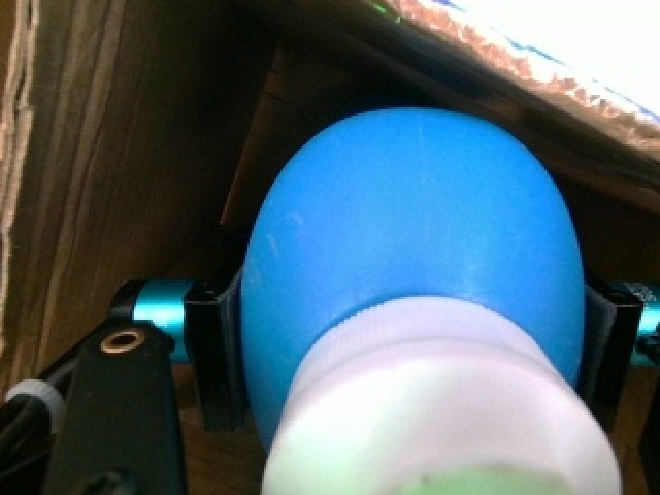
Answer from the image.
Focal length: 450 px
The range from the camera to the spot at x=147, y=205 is 12 centimeters.
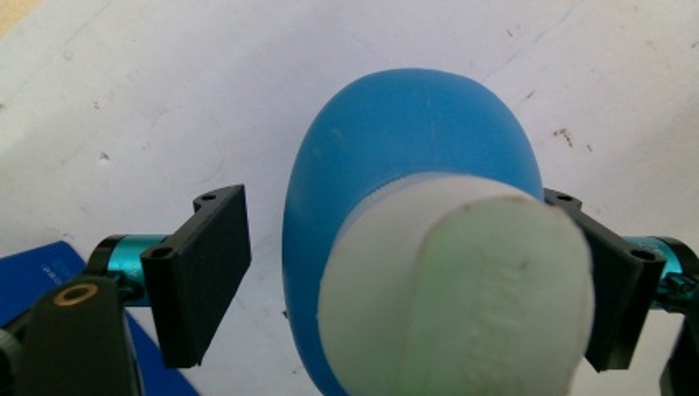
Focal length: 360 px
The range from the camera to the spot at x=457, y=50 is 22 centimeters.
